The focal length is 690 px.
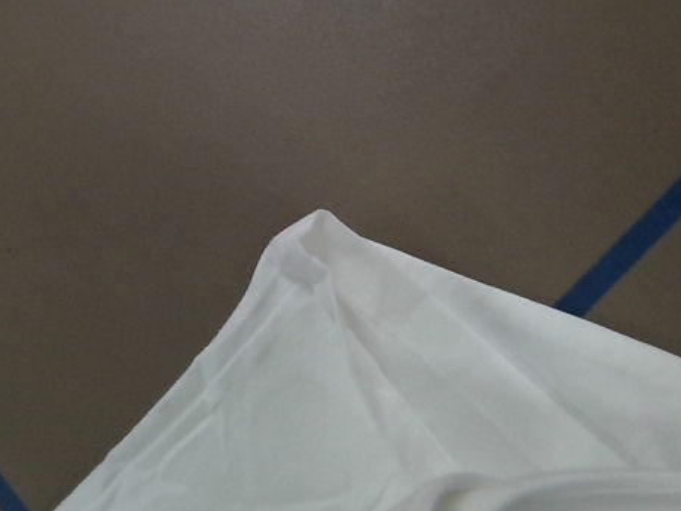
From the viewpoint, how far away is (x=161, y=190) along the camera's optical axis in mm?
293

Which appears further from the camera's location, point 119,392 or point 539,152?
point 119,392

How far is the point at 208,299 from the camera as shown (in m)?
0.285

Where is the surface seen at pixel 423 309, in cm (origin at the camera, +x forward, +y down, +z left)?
(26.6, 2.1, -3.1)

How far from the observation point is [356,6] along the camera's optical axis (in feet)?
0.924

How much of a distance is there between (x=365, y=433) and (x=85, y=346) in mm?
125

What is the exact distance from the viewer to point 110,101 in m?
0.301

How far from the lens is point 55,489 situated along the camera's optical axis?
0.955ft

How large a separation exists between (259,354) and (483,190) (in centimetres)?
11.0

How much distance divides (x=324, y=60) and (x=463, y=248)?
0.317 feet

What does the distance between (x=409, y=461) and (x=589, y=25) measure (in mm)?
180

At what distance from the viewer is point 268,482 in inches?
10.74

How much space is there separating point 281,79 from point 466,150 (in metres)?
0.083

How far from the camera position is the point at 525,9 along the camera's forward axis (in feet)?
0.885

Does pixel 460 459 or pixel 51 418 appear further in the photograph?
pixel 51 418

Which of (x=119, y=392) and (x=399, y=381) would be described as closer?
(x=399, y=381)

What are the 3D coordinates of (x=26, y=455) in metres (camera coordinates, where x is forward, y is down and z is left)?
(0.295, 0.086, 0.136)

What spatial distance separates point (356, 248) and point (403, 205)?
25 millimetres

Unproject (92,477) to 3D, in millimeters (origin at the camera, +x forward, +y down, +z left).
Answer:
(288, 93, 104)

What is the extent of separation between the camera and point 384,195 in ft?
0.894

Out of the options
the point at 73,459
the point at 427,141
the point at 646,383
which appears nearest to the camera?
the point at 646,383

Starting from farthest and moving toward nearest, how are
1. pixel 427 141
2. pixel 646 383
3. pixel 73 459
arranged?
pixel 73 459
pixel 427 141
pixel 646 383

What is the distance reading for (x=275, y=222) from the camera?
281 millimetres
